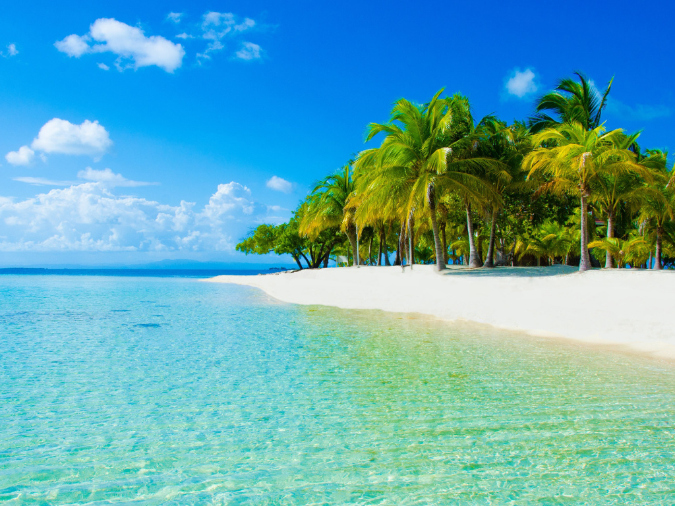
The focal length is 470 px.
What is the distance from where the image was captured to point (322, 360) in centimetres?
777

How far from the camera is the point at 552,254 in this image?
38.2 m

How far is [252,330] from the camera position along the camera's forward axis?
38.0 feet

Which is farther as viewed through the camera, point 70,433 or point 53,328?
point 53,328

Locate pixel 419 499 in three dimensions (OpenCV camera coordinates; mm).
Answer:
(559, 1664, 3128)

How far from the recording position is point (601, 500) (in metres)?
3.05

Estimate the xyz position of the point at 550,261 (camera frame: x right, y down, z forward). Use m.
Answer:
(19.76, 0.75, 42.34)

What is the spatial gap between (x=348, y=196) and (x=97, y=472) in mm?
29208

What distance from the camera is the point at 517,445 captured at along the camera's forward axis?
13.1ft

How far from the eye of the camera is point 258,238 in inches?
2131

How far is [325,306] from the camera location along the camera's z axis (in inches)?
706

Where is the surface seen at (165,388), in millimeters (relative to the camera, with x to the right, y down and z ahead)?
(-2220, 1758, 6161)

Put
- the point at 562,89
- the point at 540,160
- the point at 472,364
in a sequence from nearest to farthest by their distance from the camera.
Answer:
the point at 472,364 → the point at 540,160 → the point at 562,89

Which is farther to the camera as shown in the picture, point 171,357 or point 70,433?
point 171,357

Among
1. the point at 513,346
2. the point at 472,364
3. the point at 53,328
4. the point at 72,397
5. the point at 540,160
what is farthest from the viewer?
the point at 540,160

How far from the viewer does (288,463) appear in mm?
3735

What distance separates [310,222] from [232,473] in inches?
1251

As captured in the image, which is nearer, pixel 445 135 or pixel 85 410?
pixel 85 410

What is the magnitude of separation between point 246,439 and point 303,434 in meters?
0.51

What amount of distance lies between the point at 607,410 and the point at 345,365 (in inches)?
145

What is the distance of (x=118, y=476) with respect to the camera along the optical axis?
358cm

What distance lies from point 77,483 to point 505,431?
3563 mm

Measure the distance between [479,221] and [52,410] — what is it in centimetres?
2461
